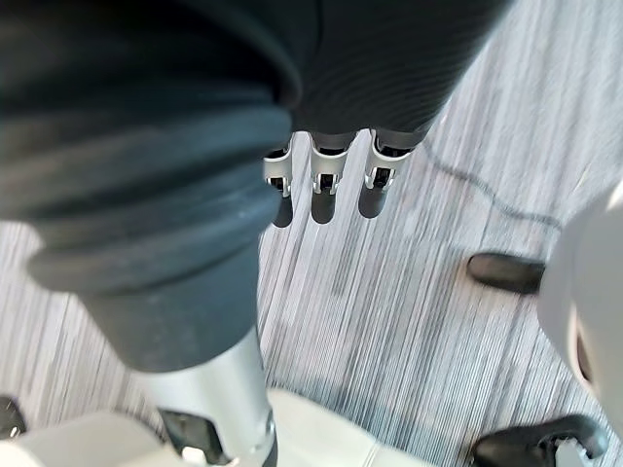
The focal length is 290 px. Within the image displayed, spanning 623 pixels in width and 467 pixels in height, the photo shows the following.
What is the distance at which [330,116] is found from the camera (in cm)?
8.1

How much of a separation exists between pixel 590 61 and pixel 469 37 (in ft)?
2.153

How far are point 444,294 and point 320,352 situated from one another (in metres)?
0.263

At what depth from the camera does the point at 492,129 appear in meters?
0.523

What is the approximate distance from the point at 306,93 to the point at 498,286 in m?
0.548

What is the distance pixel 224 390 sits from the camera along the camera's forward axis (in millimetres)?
70

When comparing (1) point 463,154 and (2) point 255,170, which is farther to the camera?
(1) point 463,154

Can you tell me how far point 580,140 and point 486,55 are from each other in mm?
219

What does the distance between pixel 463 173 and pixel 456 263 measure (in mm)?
162

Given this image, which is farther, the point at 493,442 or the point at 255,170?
the point at 493,442

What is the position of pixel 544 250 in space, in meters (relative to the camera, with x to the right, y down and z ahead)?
(0.392, 0.005, 0.482)

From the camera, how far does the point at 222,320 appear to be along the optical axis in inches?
2.55

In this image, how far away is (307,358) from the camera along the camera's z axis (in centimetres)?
61.5

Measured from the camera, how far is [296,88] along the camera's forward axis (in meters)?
0.061

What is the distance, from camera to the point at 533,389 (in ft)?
1.551

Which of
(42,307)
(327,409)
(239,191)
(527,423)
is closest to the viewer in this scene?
(239,191)

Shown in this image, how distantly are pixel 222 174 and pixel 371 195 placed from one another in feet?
0.409

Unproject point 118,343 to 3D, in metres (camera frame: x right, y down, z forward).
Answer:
(-0.039, 0.020, 0.063)

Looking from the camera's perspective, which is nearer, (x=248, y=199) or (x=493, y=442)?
(x=248, y=199)

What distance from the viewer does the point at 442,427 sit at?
20.25 inches

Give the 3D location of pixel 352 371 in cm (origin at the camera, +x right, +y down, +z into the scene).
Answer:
(9.6, 24.0, 57.6)

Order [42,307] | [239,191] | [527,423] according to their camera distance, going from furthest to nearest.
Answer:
[42,307], [527,423], [239,191]

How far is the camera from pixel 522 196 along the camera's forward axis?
1.637 ft
